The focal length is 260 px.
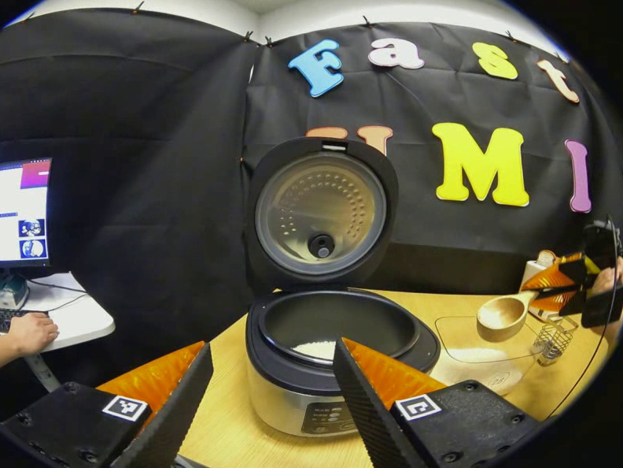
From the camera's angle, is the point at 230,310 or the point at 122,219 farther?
the point at 230,310

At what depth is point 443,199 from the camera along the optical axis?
70.2 centimetres

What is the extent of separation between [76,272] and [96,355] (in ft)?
1.075

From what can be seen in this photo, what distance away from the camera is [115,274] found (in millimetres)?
615

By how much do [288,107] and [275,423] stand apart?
1089 millimetres

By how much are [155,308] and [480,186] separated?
3.886ft

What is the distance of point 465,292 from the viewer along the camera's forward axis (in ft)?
2.376

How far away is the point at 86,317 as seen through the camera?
1.083ft

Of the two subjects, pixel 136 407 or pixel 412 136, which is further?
pixel 412 136

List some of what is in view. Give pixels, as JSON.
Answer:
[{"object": "rice cooker", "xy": [327, 365]}]

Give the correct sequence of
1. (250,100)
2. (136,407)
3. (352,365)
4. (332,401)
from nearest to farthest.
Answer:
1. (136,407)
2. (352,365)
3. (332,401)
4. (250,100)

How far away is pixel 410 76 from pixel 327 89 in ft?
1.100

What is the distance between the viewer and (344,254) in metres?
0.383

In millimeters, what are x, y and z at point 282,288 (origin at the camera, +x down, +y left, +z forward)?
(95, 43, 371)

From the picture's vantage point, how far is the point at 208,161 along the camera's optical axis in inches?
33.14

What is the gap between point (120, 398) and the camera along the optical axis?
1.98 inches

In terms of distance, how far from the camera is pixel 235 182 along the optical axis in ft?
3.124

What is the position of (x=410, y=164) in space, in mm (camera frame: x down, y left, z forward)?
(-254, -326, 738)
